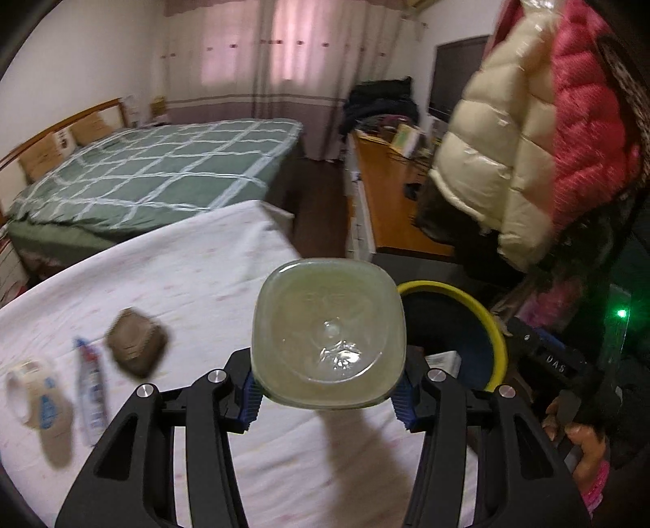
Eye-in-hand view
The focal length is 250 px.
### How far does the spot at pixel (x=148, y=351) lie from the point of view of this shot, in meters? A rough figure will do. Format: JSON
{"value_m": 0.20}

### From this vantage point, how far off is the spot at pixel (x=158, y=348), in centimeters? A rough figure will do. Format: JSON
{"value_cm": 21}

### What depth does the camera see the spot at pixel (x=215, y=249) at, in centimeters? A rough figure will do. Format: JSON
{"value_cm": 33}

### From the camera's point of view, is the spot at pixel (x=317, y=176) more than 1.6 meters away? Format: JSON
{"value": true}

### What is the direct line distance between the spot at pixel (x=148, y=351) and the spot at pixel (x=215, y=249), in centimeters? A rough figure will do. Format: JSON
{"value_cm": 18}

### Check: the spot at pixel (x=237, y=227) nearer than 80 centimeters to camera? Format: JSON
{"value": true}

